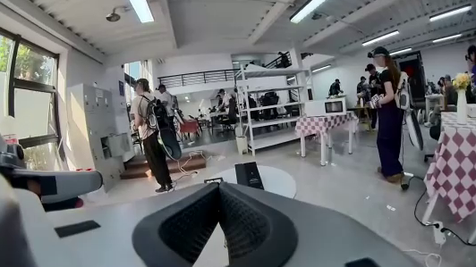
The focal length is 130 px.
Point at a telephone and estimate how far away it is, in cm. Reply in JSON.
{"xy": [249, 175], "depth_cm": 62.9}
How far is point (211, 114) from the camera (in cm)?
465.4
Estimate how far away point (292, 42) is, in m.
3.449
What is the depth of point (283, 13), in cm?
218.0
